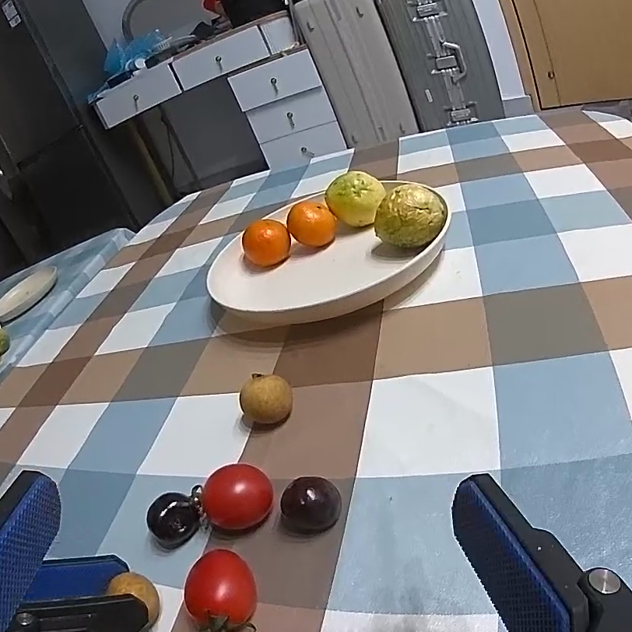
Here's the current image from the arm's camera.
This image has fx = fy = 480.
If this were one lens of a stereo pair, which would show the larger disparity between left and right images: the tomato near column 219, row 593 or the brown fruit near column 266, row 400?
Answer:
the tomato
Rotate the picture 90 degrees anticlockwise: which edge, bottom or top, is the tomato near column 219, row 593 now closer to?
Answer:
bottom
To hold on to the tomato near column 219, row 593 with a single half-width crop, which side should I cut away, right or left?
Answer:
right
